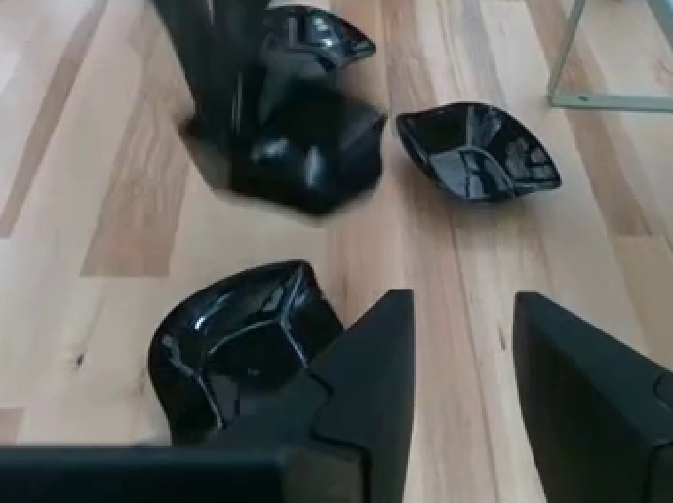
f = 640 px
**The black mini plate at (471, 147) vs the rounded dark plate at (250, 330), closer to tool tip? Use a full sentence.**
Among the black mini plate at (471, 147) and the rounded dark plate at (250, 330), the end effector's fingertips are closer to the rounded dark plate.

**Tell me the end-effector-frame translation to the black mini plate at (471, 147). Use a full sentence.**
The gripper should go 3.3 cm right, 5.1 cm down and 30.4 cm forward.

